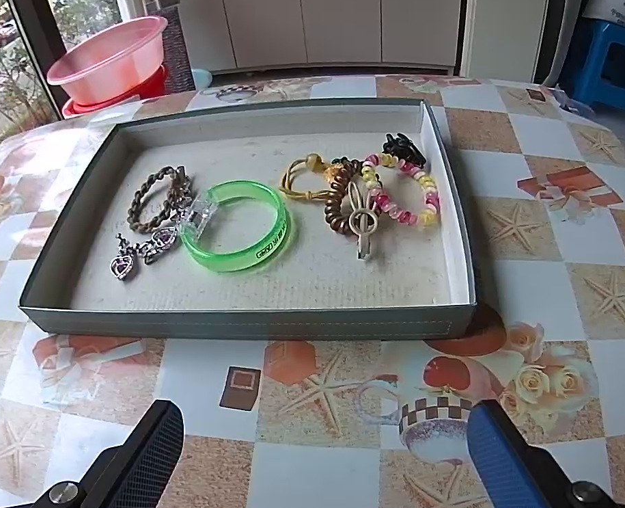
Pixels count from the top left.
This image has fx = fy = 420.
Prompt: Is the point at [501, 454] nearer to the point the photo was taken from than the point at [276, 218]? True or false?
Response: true

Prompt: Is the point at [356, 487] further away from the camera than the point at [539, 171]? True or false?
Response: false

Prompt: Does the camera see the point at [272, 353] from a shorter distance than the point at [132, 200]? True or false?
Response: true

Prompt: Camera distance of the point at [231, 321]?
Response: 22.2 cm

